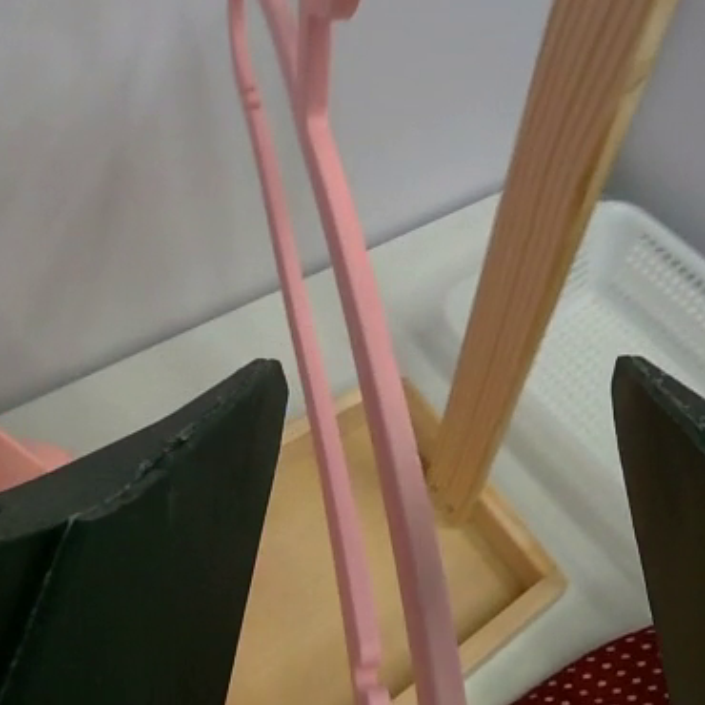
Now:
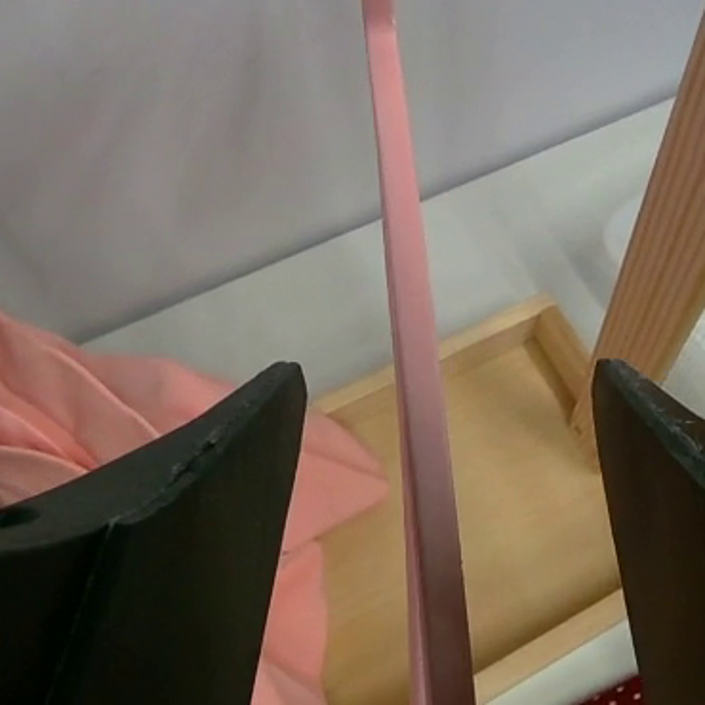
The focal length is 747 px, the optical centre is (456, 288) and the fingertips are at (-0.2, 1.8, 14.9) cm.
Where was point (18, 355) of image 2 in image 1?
out of view
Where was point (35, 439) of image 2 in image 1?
out of view
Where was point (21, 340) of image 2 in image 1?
out of view
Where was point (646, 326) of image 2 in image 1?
[490, 378]
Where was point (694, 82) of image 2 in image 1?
[521, 157]
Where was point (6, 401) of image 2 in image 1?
out of view
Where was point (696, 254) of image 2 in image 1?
[528, 301]
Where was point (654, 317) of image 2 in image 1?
[496, 368]
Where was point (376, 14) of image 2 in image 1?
[311, 108]
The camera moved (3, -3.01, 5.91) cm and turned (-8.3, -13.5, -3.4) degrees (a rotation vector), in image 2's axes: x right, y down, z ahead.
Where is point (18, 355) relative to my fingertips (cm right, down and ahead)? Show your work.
In image 1: out of view, so can't triangulate
Depth by eye ≈ 28.8 cm
Right of the camera ≈ -17.1 cm
Down from the camera ≈ 2.6 cm
From the fingertips = (right, down, depth) - fingertips = (-17.1, 2.6, 28.8) - (-0.2, 1.8, 14.9) = (-16.9, 0.8, 13.9) cm
Between the fingers? no
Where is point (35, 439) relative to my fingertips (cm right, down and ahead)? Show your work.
In image 1: out of view, so can't triangulate
Depth by eye ≈ 30.6 cm
Right of the camera ≈ -17.4 cm
Down from the camera ≈ 6.3 cm
From the fingertips = (right, down, depth) - fingertips = (-17.4, 6.3, 30.6) - (-0.2, 1.8, 14.9) = (-17.2, 4.5, 15.7) cm
Between the fingers? no
